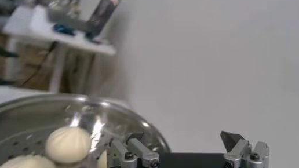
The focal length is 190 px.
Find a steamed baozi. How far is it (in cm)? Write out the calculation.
Position in the image: (68, 144)
Opposite edges: (66, 164), (69, 126)
Size in pixels = √((69 − 66)² + (164 − 126)²) = 38 px
Actual size ≈ 6.6 cm
Distance from the camera = focal length × actual size / size in pixels = 190 × 6.6 / 38 = 33.0 cm
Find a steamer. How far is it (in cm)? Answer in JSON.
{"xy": [134, 127], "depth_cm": 43.7}
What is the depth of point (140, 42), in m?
0.980
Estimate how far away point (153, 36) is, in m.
0.882
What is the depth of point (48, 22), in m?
0.856
